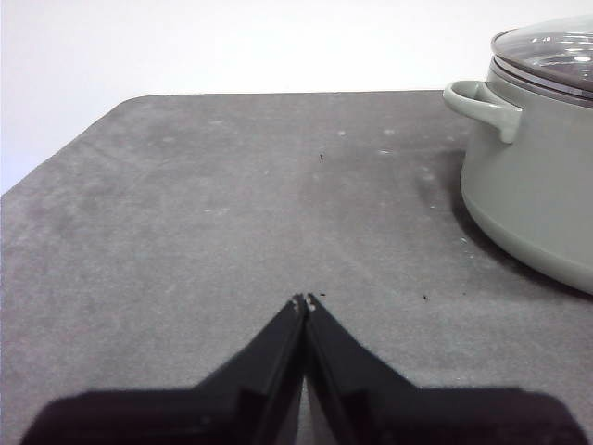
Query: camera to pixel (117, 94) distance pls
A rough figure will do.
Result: about 774 millimeters
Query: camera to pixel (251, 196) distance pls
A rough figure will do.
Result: about 448 millimeters
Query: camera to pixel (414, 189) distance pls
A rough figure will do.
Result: about 443 millimeters
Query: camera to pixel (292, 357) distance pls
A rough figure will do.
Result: about 102 millimeters
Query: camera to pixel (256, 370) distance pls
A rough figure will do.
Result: about 85 millimeters
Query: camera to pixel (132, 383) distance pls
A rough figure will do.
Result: about 256 millimeters
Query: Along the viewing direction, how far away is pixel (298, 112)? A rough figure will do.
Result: about 671 millimeters
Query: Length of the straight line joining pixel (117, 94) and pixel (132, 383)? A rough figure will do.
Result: about 660 millimeters
